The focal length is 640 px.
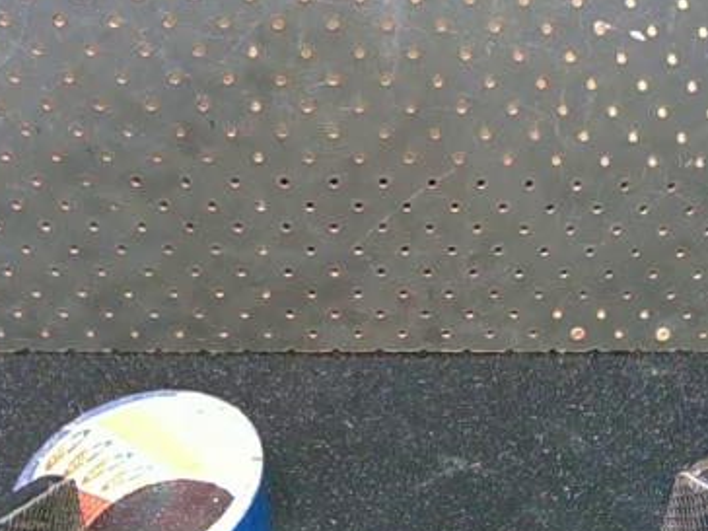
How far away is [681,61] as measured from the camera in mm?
305

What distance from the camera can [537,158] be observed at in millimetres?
325

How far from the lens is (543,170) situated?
0.328 m

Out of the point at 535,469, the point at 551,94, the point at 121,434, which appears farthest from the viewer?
the point at 551,94

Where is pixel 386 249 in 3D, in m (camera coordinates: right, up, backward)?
(0.018, 0.008, -0.347)

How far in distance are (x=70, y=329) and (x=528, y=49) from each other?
0.952 ft

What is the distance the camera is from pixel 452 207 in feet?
1.105

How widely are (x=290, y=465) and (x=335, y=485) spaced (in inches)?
0.97

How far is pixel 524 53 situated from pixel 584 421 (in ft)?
0.610

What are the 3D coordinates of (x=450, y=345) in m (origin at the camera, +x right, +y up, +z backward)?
(0.056, -0.047, -0.369)

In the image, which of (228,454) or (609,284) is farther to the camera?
(609,284)

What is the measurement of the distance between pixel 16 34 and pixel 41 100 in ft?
0.101

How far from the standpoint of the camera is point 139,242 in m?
0.348

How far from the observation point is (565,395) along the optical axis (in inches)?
13.30

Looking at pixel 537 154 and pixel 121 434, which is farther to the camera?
pixel 537 154

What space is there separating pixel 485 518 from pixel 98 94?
27.0 centimetres

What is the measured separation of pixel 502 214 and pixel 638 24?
0.361 feet

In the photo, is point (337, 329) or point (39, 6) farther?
point (337, 329)

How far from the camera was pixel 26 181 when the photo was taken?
0.337m

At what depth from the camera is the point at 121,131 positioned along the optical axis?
1.068 ft

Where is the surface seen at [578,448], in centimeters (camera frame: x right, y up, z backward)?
(11.0, -9.0, -30.4)

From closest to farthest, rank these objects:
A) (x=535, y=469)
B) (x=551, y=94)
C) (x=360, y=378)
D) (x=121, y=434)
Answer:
1. (x=121, y=434)
2. (x=535, y=469)
3. (x=551, y=94)
4. (x=360, y=378)

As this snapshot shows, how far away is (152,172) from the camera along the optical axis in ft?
1.093
